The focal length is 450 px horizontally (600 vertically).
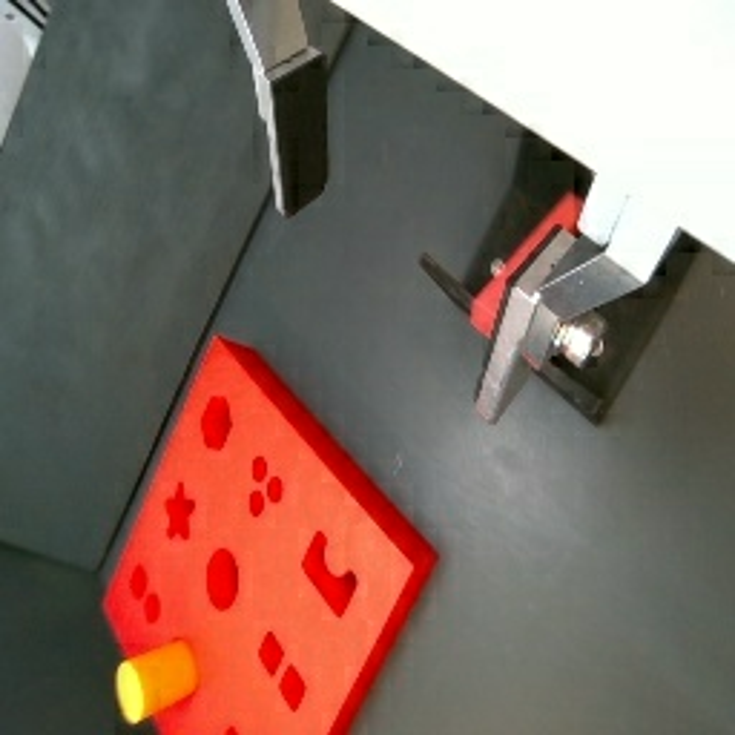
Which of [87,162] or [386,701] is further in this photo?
[87,162]

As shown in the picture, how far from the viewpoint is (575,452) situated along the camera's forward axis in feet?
0.964

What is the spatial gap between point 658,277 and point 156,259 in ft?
1.372

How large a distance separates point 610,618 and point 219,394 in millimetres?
311

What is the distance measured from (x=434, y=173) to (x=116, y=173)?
290 mm

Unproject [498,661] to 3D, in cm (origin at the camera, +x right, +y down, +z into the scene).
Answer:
(9.4, 14.8, 30.2)

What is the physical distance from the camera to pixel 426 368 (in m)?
0.351

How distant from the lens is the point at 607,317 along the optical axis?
0.942 feet

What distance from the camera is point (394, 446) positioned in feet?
1.168

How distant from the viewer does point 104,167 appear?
40.9 cm

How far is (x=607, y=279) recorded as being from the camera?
0.297ft

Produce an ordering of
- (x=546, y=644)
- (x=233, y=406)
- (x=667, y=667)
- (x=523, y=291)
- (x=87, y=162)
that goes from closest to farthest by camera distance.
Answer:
(x=523, y=291)
(x=667, y=667)
(x=546, y=644)
(x=233, y=406)
(x=87, y=162)

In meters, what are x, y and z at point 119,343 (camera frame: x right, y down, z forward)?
(-0.242, -0.021, 0.451)

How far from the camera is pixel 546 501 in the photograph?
0.299m

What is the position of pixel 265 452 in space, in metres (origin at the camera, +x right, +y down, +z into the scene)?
(-0.073, 0.048, 0.353)

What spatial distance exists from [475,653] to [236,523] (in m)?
0.193

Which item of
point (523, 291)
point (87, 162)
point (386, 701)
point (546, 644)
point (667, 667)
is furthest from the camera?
point (87, 162)

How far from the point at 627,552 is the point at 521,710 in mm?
103

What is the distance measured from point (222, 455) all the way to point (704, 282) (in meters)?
0.353

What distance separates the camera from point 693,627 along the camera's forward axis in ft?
0.835

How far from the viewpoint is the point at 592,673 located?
275 millimetres

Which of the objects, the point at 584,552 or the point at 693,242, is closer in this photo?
the point at 693,242

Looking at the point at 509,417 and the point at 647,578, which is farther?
the point at 509,417
